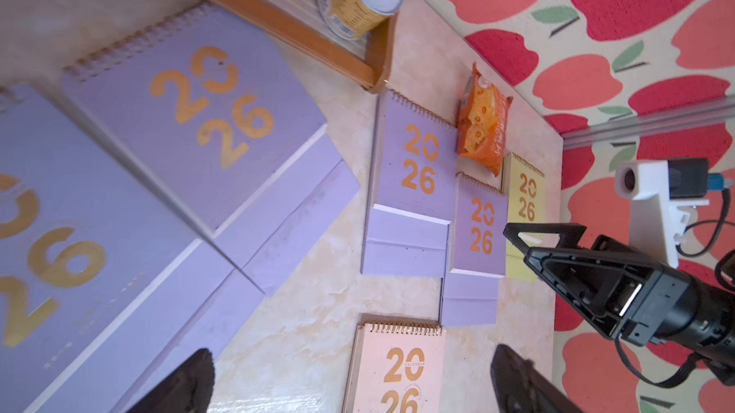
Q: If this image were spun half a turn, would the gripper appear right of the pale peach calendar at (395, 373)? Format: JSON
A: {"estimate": "yes"}
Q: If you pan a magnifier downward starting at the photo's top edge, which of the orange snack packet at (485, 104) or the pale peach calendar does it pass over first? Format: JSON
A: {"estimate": "the orange snack packet"}
